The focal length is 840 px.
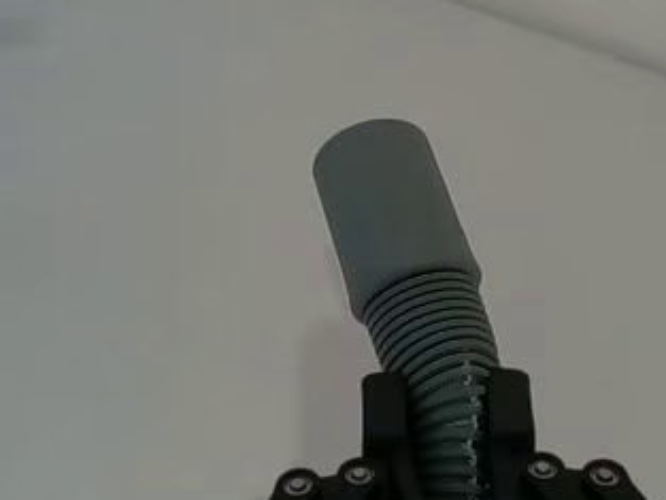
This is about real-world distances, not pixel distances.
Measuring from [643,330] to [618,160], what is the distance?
0.277ft

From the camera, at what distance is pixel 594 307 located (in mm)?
298

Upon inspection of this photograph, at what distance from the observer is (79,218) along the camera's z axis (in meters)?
0.360

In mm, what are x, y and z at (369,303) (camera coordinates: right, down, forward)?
(8, 11, 177)

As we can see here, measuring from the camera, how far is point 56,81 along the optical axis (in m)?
0.417

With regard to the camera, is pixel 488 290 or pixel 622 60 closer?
pixel 488 290

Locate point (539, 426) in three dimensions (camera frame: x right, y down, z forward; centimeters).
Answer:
(6.9, 5.9, 27.3)

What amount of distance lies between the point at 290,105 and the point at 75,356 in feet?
0.491

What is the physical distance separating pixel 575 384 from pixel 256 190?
15.5 centimetres

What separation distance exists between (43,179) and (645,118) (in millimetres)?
263

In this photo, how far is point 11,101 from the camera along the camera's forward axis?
410 millimetres

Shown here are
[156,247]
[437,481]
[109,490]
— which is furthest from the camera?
[156,247]

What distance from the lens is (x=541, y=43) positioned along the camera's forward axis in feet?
1.295

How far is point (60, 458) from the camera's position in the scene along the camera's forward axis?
28.6 cm

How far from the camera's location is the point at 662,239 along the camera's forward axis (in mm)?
313

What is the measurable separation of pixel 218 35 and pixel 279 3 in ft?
0.121

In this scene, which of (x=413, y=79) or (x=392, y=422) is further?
(x=413, y=79)

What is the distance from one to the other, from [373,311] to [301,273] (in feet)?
0.495

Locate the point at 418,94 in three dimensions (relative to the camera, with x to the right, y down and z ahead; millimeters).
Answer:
(39, -71, 382)

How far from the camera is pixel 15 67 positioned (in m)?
0.425

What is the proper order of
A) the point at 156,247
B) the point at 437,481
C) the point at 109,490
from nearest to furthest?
the point at 437,481 < the point at 109,490 < the point at 156,247

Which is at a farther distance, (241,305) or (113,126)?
(113,126)

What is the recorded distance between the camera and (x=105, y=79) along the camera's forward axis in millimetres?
416
